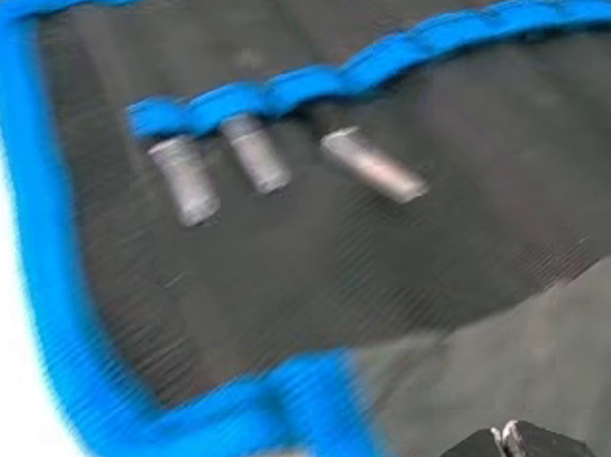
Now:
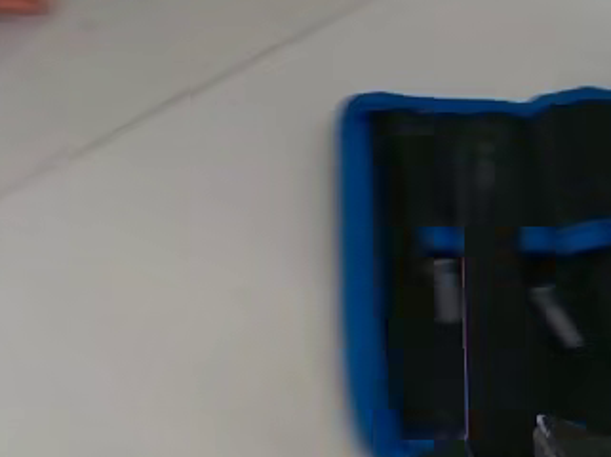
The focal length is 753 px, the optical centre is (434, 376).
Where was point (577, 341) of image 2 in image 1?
[415, 189]
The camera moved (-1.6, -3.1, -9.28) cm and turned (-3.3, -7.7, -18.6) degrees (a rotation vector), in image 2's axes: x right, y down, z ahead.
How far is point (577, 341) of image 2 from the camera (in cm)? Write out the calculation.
In image 1: (415, 189)
Lens distortion: small
Without the rotation = (415, 189) rotated by (3.3, 7.7, 18.6) degrees = (585, 161)
Parallax in y = 161 − 341 = -180 px
Pixels from centre = 161 − 376 = -215 px
Depth = (focal length × move down − pixels from centre × move ahead) ÷ parallax = (753 × (-3.1) − (-215) × (-9.28)) ÷ (-180) = (-2334.3 − 1995.2) ÷ (-180) = -4329.5 ÷ (-180) = 24.1 cm
